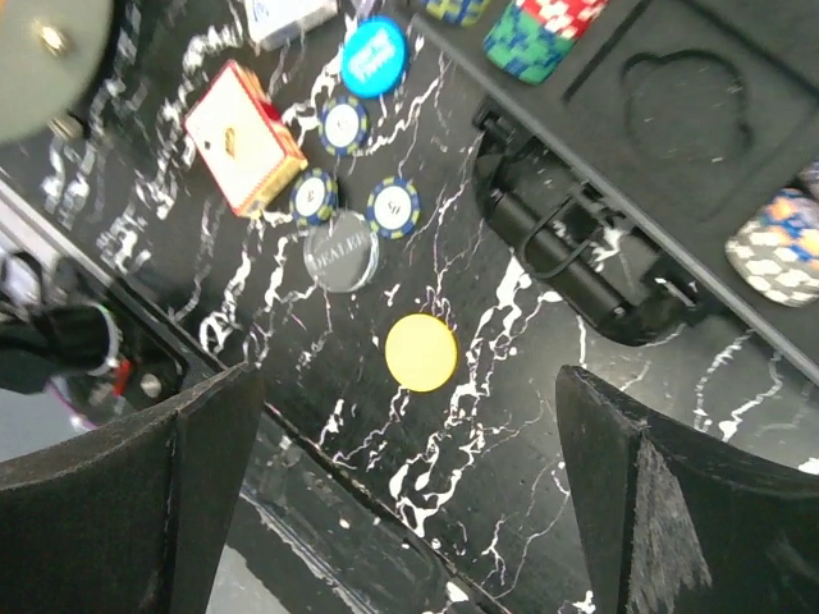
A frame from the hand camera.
The blue disc at (374, 50) lies ahead of the gripper tips, along the gripper axis, by 11 inches.
With the gripper as reference, the blue disc at (374, 50) sits to the left.
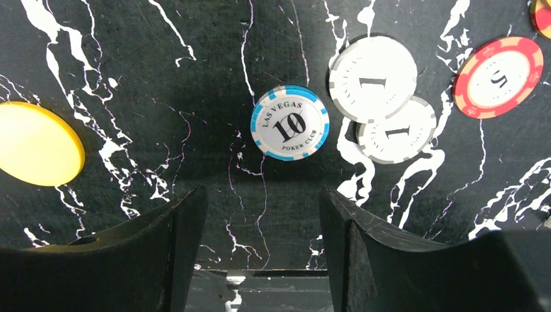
With the gripper as reference, the yellow disc at (41, 144) sits to the left.
